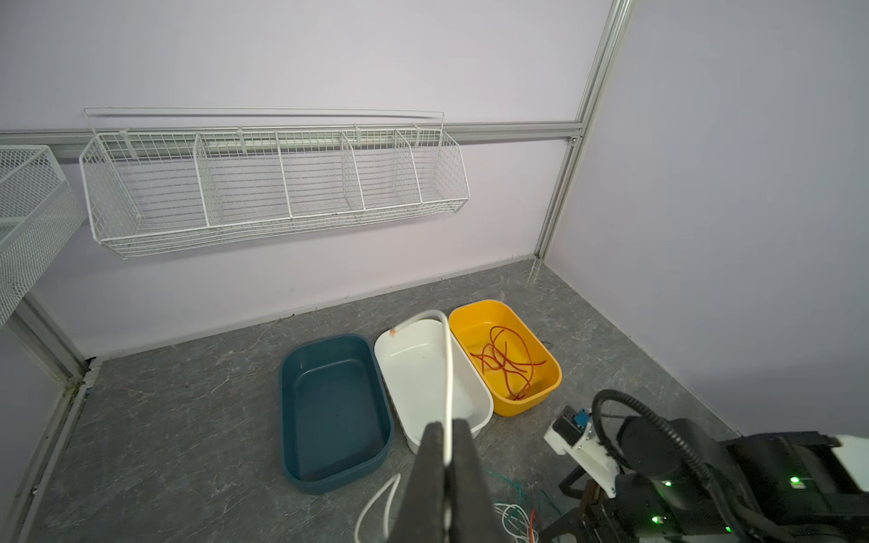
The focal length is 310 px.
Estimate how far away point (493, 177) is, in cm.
83.7
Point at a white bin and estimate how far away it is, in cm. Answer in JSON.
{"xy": [408, 353], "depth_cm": 67.1}
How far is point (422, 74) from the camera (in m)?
0.61
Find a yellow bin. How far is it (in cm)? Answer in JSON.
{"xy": [475, 317], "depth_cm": 74.8}
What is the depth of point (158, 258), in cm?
58.1
